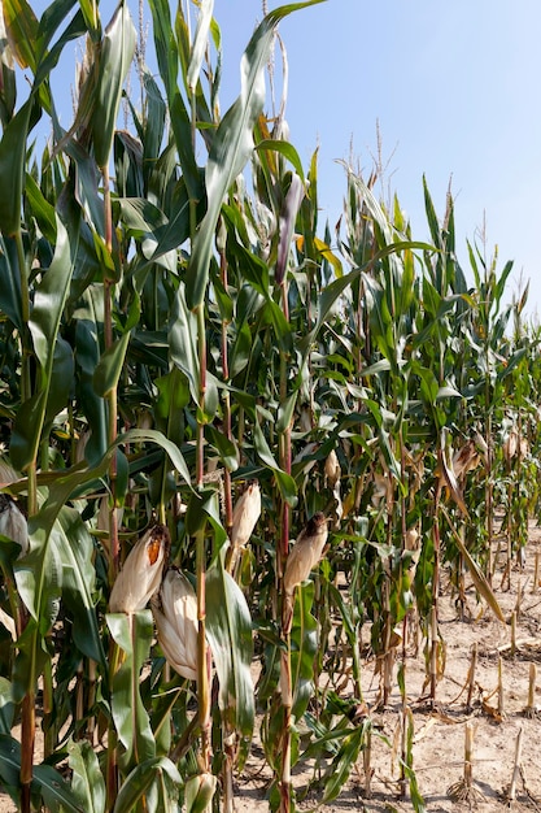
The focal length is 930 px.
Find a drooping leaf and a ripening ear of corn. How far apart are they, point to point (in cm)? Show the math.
Drooping leaf: pixel (47, 352), depth ≈ 157.1 cm
Ripening ear of corn: pixel (302, 561), depth ≈ 209.1 cm
Difference in the image plane ≈ 62.8 cm
Depth difference = 209.1 - 157.1 = 52.0 cm
Total distance = √(difference in the image plane² + depth difference²) = √(62.8² + 52.0²) = 81.5 cm
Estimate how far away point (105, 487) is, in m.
1.764
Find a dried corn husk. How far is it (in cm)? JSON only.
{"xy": [178, 622], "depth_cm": 173.2}
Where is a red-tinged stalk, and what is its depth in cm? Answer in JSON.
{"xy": [200, 551], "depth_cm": 179.4}
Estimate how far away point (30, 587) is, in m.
1.578
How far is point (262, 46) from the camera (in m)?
1.727
